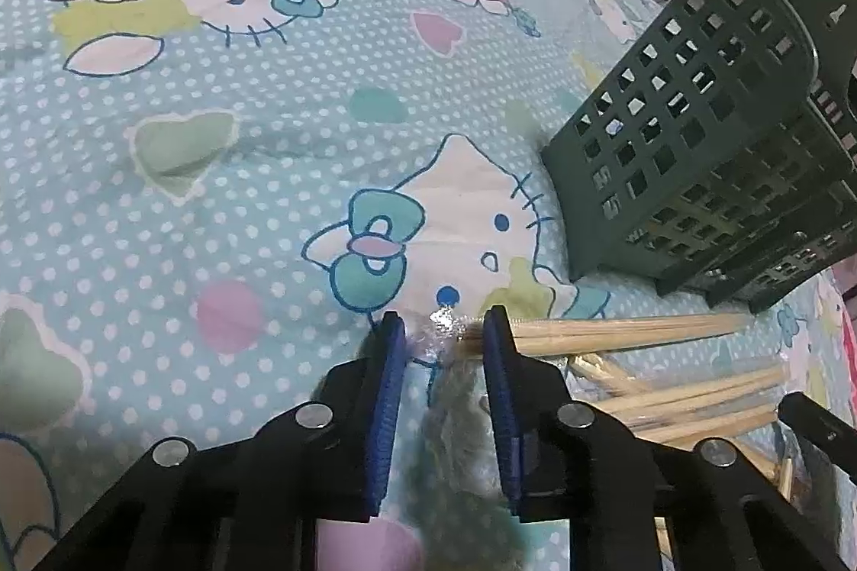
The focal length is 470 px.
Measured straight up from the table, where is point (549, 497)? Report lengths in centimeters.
About 4.7 cm
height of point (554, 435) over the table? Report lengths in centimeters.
About 4.4 cm
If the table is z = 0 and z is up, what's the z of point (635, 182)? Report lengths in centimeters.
About 3.5 cm
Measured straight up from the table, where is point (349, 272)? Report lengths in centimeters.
About 0.0 cm
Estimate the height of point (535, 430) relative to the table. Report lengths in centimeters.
About 4.1 cm
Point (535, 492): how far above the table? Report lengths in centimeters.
About 4.6 cm
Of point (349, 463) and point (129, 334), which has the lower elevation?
Point (129, 334)
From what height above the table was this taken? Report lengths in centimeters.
About 10.9 cm
